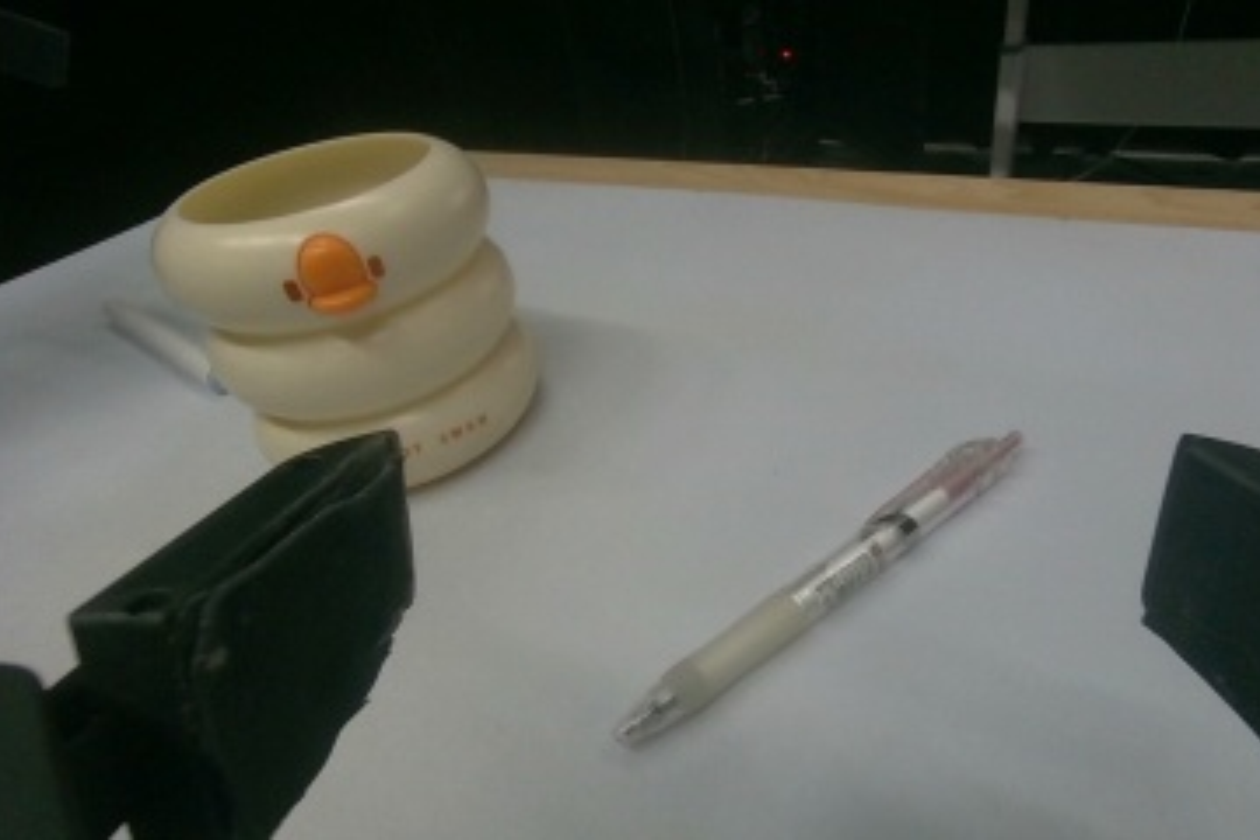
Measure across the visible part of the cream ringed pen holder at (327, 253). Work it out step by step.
True span ≈ 9.5 cm
Opposite edges: (211, 359), (509, 270)
Span in the image = √((509 − 211)² + (359 − 270)²) = 311 px
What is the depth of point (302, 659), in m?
0.07
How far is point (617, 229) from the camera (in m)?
0.42
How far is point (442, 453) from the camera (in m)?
0.25
